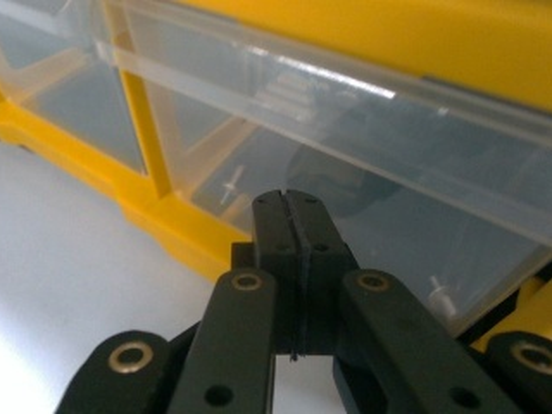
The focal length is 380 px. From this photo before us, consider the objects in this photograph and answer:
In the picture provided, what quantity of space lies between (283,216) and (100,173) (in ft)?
0.339

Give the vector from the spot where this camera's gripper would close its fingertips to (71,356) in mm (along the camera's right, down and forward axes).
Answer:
(-77, 49, 21)

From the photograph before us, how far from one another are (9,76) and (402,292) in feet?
0.646

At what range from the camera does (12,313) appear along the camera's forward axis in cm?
14.3

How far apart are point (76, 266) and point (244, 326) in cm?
12.7

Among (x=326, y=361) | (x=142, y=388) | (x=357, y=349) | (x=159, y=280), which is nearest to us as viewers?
(x=142, y=388)

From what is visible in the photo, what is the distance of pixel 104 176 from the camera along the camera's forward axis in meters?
0.159

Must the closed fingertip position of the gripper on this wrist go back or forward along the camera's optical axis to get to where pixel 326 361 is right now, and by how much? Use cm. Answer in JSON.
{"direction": "forward", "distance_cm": 2.2}

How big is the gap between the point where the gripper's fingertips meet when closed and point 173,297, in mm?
65

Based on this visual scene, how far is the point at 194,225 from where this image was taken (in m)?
0.143

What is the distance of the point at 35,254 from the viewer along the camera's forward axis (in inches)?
6.33

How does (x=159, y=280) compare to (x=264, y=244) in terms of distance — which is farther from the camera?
(x=159, y=280)

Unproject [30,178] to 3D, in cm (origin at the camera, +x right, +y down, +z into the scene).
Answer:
(-13.1, -1.5, 19.0)

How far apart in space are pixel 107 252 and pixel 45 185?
60mm

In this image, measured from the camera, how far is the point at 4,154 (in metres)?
0.201

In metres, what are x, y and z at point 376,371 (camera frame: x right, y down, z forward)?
(0.016, 0.026, 0.060)

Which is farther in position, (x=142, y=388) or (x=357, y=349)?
(x=357, y=349)

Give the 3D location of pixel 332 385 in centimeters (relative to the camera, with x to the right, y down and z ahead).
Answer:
(1.9, 6.2, 13.2)

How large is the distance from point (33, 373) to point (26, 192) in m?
0.096

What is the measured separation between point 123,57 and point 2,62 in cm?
10.7

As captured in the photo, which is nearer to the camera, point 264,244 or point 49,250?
point 264,244

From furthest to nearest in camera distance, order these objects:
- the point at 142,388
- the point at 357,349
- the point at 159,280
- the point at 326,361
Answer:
the point at 159,280
the point at 326,361
the point at 357,349
the point at 142,388

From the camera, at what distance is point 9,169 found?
0.193 metres

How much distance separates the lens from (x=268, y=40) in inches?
3.09

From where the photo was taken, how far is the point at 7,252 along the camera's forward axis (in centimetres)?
16.1

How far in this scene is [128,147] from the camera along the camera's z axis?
0.155 m

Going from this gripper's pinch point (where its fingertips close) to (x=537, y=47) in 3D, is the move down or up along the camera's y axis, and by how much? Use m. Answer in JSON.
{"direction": "up", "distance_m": 0.028}
